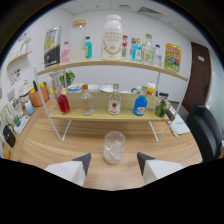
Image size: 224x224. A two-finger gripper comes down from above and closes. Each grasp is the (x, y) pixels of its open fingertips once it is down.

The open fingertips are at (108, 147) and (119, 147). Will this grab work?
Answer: No

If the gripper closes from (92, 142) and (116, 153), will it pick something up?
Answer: No

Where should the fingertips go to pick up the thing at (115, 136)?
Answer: [[101, 142], [127, 145]]

